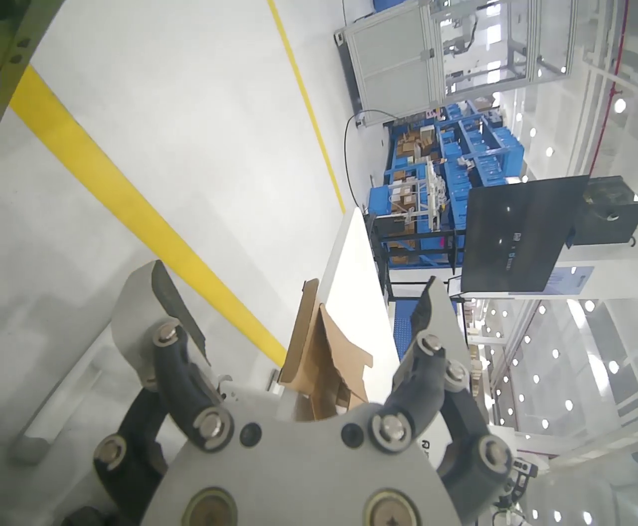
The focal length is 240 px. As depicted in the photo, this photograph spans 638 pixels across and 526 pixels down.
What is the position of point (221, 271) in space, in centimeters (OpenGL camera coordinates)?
(-32.5, -1.5, -92.7)

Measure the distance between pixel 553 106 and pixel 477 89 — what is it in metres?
3.55

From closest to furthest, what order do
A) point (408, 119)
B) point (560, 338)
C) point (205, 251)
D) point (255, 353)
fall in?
point (205, 251) < point (255, 353) < point (560, 338) < point (408, 119)

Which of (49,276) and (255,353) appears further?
(255,353)

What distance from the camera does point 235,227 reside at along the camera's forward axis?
1.00 metres

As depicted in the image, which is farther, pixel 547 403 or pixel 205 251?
pixel 547 403

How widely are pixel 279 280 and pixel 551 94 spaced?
261.52 inches

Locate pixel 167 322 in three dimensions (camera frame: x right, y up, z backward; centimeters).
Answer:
(-4.9, -1.9, -8.4)

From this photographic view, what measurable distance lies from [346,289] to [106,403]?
0.65m

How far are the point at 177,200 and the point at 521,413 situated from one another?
7.23 metres

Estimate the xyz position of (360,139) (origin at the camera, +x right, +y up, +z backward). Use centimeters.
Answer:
(70.2, 162.3, -298.1)

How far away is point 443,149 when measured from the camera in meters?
4.15

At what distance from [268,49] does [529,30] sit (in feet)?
8.61

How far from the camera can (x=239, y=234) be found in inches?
40.28

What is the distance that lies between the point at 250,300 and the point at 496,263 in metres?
2.59

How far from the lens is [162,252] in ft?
2.37

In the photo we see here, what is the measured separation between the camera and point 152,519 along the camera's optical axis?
43mm

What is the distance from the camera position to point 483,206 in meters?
2.08

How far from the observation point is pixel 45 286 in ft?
1.55

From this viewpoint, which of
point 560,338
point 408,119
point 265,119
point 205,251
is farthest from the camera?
point 408,119

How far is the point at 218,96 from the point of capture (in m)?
0.93

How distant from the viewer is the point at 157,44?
702 millimetres
